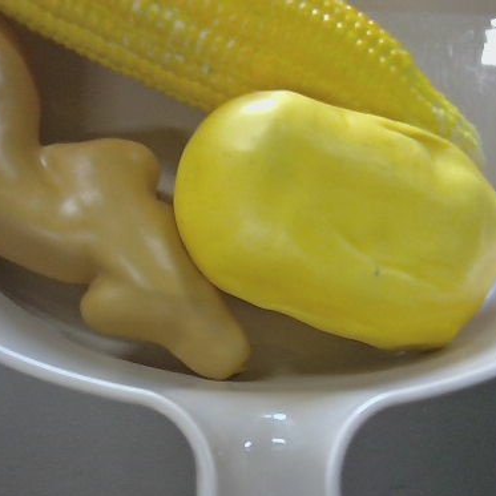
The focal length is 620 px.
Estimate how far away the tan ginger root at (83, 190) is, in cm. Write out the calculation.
Actual span ≈ 4.5 cm
Opposite edges: (19, 263), (128, 141)
Span in pixels = √((128 - 19)² + (263 - 141)²) = 164 px
Distance from the camera = focal length × actual span / span in pixels = 620 × 4.5 / 164 = 17.0 cm
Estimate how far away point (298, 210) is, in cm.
14.8
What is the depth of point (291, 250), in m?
0.149
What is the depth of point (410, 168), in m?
0.152
